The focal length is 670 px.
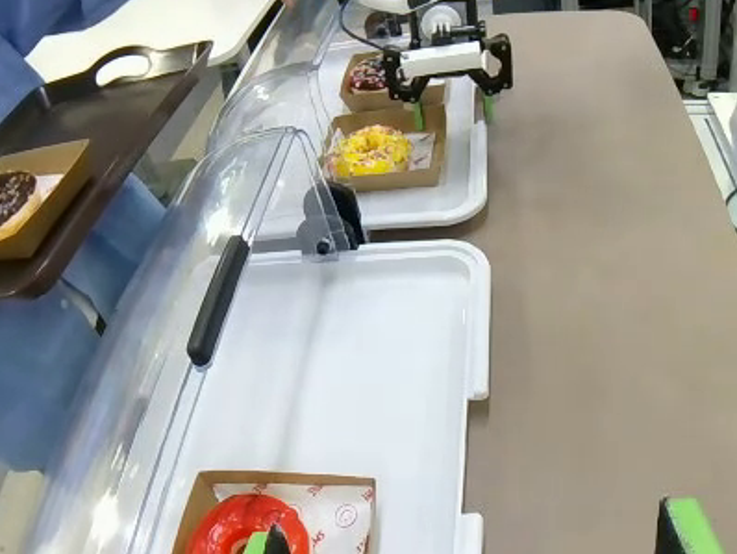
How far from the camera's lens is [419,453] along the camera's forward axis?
491 millimetres

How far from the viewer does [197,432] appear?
517 mm

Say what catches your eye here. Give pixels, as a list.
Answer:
- red donut (243, 547)

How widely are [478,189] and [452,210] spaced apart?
0.055m

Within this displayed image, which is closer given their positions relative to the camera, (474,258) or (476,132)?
(474,258)

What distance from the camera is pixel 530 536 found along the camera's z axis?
440 millimetres

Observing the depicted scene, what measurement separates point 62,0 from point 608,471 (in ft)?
2.166

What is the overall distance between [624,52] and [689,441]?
73.5cm

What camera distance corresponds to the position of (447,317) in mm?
590

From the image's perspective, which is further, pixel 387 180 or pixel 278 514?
pixel 387 180

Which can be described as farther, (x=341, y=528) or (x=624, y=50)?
(x=624, y=50)

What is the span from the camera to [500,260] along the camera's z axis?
658mm

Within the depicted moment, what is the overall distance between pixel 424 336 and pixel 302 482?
17.3 centimetres

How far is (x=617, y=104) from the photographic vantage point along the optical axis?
2.884ft

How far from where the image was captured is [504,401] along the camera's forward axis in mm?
530

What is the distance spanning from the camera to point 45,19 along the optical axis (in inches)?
23.69

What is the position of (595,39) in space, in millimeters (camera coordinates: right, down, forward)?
(376, -407, 1046)

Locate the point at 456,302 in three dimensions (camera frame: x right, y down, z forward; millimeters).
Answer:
(79, 23, 603)
